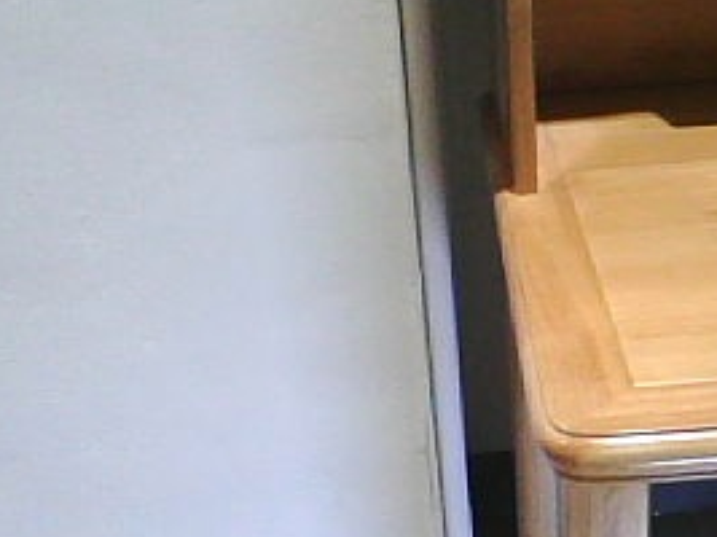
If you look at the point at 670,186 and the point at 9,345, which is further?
the point at 9,345

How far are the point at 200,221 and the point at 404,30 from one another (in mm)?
169

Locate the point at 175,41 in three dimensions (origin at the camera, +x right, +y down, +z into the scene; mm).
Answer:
(-102, -128, 773)

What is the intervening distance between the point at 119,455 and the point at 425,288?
232mm

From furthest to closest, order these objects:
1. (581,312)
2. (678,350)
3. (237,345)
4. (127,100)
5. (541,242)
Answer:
1. (237,345)
2. (127,100)
3. (541,242)
4. (581,312)
5. (678,350)

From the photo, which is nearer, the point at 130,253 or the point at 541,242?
the point at 541,242

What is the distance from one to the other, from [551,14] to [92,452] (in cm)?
45.1

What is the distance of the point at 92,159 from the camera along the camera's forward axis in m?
0.804

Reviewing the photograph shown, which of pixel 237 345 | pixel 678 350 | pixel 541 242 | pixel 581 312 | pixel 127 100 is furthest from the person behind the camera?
pixel 237 345

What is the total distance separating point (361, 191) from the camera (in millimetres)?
804

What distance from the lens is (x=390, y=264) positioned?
2.694 ft

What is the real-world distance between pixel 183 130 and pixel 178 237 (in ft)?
0.223

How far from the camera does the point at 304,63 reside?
775mm

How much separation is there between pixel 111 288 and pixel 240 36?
179 millimetres

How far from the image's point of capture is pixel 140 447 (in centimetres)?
87.9

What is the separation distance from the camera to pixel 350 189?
31.63 inches

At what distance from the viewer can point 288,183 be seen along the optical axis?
2.638ft

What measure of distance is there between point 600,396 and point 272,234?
0.299 metres

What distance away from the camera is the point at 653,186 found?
0.800 m

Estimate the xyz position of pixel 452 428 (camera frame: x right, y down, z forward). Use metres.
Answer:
(0.062, 0.106, 0.874)

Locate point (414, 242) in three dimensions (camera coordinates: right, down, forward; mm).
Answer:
(35, -15, 816)

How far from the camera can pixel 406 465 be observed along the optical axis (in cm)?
87.7

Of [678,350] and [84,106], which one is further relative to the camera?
[84,106]
